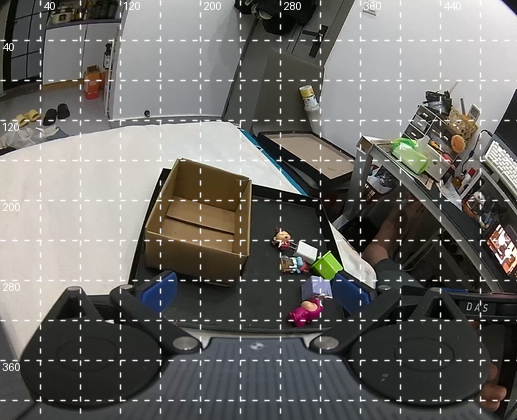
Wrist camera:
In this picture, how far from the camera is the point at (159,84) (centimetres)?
141.0 cm
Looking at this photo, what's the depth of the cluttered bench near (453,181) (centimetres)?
60.5 cm
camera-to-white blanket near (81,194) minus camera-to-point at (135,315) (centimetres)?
36.5 cm
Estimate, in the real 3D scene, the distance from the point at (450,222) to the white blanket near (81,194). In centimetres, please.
84.5 cm
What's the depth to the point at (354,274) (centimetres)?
51.4 cm
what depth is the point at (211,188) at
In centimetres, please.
49.7 cm
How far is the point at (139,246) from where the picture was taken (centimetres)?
37.4 cm
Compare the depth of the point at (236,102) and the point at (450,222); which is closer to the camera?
the point at (450,222)
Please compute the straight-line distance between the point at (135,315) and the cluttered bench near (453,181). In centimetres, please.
89.9 cm
